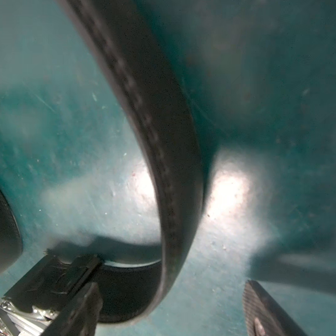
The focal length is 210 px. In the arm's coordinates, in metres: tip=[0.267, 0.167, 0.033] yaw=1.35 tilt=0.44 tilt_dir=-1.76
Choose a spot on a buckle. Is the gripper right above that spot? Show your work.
Buckle: pixel (57, 282)
Where the gripper would land: (166, 296)
Offset right in the picture ≈ -0.088 m
Offset up in the picture ≈ -0.043 m, after correcting for the viewing angle (in raw pixels, the point is above the landing spot)
Picture right, in the arm's axes = (cos(yaw), sin(yaw)) = (cos(1.35), sin(1.35)) = (0.219, 0.976)
Picture up, in the arm's axes = (-sin(yaw), cos(yaw)) = (-0.976, 0.219)
Move = offset right × picture right + offset up × picture up = -0.088 × (0.219, 0.976) + (-0.043) × (-0.976, 0.219) = (0.023, -0.095) m
Target = tip + move = (0.267, 0.167) + (0.023, -0.095) = (0.290, 0.072) m
Distance to move = √(0.023² + (-0.095)²) = 0.098 m
Lined up (within 0.02 m)? 0.098 ≥ 0.02, so no
